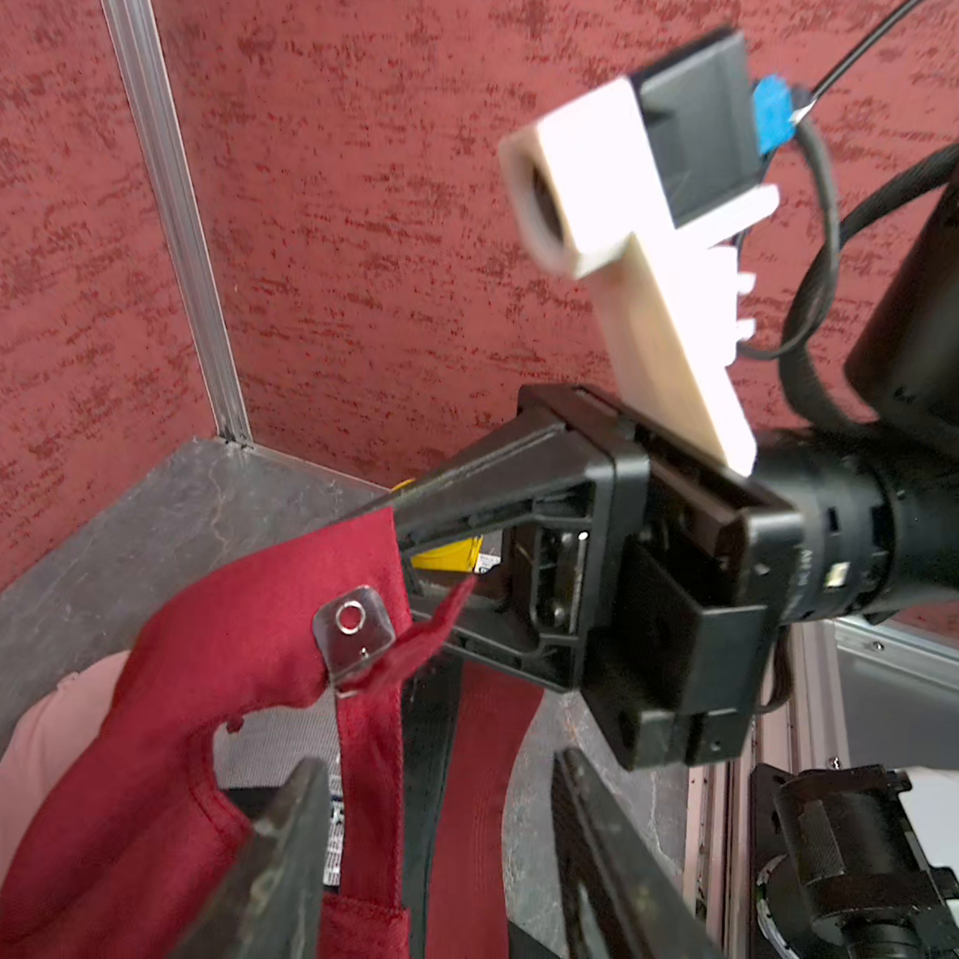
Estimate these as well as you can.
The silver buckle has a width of 1.7 cm.
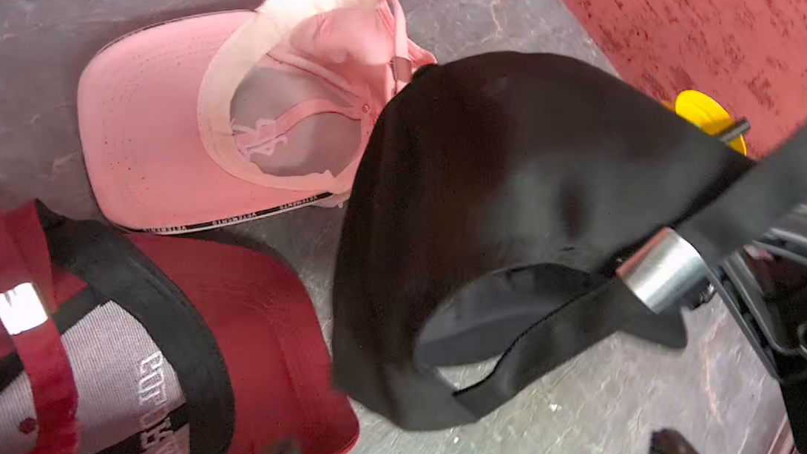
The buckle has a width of 2.1 cm.
